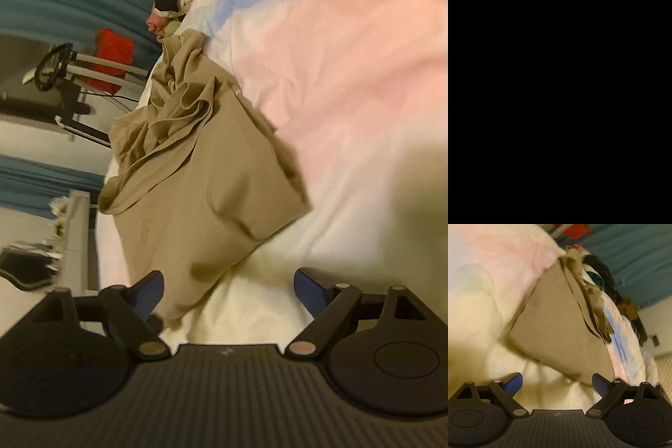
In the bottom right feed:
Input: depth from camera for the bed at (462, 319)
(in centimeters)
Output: 11.1
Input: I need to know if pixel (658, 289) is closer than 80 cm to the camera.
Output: No
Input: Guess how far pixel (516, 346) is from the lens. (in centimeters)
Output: 14.3
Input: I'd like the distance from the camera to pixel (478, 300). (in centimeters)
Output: 13.4
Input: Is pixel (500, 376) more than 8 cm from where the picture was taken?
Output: Yes
